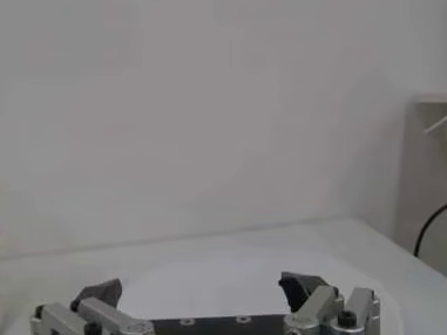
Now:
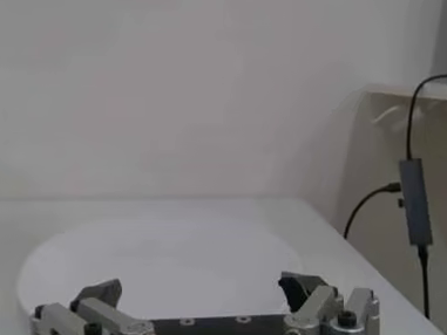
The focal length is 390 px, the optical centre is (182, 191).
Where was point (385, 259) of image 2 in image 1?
out of view
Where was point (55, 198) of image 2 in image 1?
[104, 245]
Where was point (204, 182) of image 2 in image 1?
[254, 213]
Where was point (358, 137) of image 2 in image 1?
[410, 149]
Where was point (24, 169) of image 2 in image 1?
[71, 219]
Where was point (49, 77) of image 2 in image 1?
[90, 126]
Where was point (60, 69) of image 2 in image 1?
[99, 117]
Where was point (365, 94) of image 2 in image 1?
[412, 105]
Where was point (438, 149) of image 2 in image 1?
out of view
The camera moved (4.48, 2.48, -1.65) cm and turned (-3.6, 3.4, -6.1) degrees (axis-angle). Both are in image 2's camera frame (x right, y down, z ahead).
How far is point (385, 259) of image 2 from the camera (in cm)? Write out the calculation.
In image 1: out of view, so can't triangulate
Estimated depth ≈ 76.9 cm
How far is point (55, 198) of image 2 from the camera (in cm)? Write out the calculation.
In image 1: (104, 245)
Lens distortion: small
Without the rotation = (104, 245) rotated by (3.6, -3.4, 6.1) degrees = (76, 211)
Shift in x = 76 - 55 = 21 px
Pixels from centre = 76 - 182 = -106 px
Depth = (focal length · move right - pixels from centre · move ahead) / shift = (390 · 4.48 - (-106) · (-1.65)) / 21 = (1747.2 - 174.9) / 21 = 1572.3 / 21 = 74.9 cm
